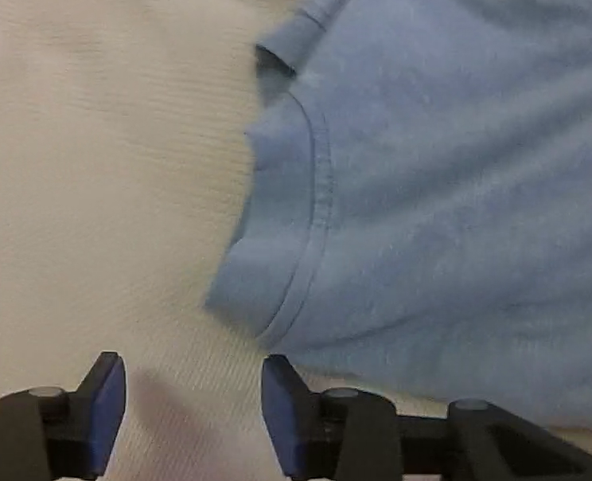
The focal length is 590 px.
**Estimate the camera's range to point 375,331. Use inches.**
around 7.1 in

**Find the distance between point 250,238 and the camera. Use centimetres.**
around 17.7 cm

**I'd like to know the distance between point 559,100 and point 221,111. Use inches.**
around 5.0 in

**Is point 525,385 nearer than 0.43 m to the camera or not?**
yes

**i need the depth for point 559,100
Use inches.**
around 7.6 in

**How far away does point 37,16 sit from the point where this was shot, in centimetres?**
around 25.5 cm

